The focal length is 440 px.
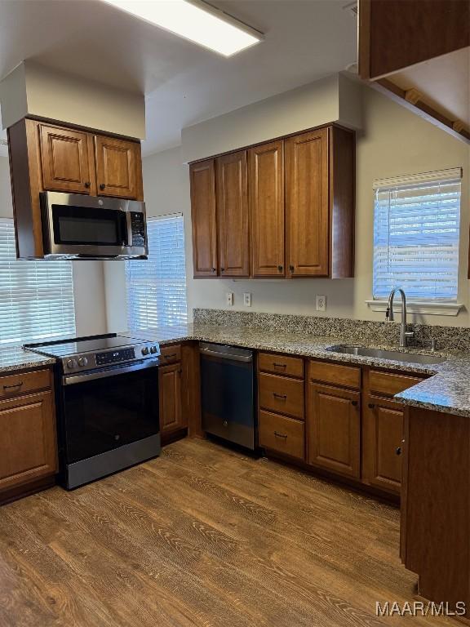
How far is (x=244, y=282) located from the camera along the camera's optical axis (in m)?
4.02

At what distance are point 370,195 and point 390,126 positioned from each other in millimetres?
469

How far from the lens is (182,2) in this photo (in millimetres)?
2035

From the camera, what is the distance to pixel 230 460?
3.30 m

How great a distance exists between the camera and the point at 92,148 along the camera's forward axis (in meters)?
3.08

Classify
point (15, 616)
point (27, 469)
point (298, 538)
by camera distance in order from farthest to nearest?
point (27, 469), point (298, 538), point (15, 616)

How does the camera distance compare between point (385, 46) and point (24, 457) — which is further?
point (24, 457)

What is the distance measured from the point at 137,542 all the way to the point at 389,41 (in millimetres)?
2469

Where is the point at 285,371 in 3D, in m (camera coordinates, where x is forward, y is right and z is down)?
(3.04, 0.35, 0.40)

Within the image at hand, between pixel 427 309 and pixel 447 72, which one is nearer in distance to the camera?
pixel 447 72

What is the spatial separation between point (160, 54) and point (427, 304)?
2.30m

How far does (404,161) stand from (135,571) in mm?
2913

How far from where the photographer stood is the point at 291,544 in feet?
7.52

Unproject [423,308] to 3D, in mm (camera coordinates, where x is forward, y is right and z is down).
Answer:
(2916, 1260, -35)

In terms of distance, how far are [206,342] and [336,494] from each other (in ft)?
4.84

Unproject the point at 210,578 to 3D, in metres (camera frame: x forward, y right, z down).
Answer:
(2.05, -0.11, 1.24)

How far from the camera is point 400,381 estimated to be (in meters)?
2.46

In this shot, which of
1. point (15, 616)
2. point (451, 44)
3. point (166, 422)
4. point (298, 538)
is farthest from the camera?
point (166, 422)

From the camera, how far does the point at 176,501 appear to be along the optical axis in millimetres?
2734

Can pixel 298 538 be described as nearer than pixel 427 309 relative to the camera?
Yes

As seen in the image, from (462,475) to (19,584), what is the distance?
2.03 m

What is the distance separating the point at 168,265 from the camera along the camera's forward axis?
485cm

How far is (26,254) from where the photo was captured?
9.71 feet
